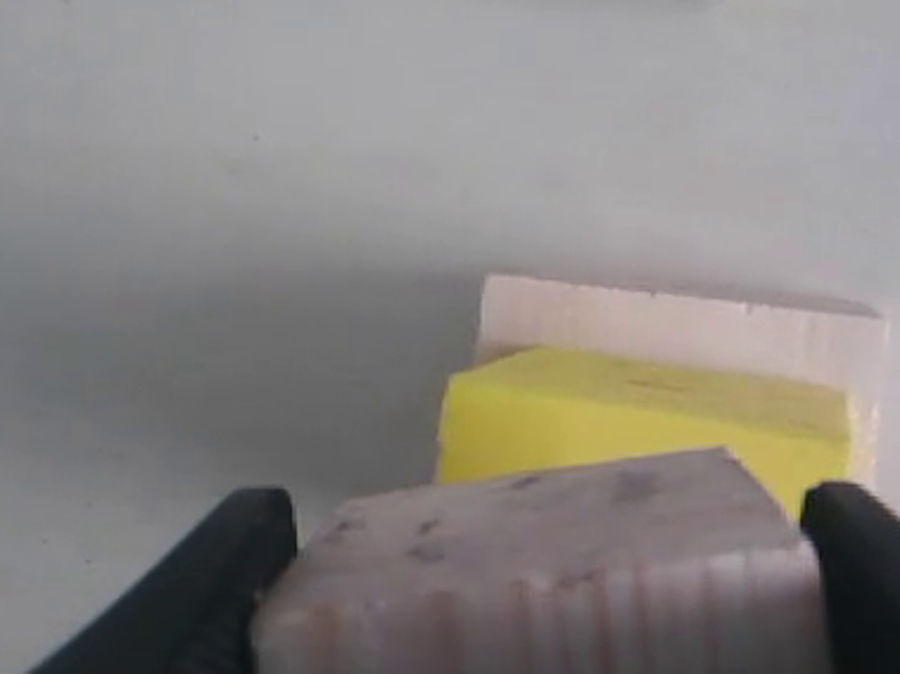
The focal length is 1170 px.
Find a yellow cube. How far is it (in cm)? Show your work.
Location: (544, 407)
Opposite edges: (442, 410), (851, 447)
Size in the image = √((851 - 442)² + (447 - 410)²) = 411 px
True size ≈ 6.0 cm
Distance from the camera = focal length · true size / size in the image = 1170 · 6.0 / 411 = 17.1 cm
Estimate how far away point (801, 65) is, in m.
0.301
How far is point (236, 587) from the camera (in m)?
0.100
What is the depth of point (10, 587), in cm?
35.8
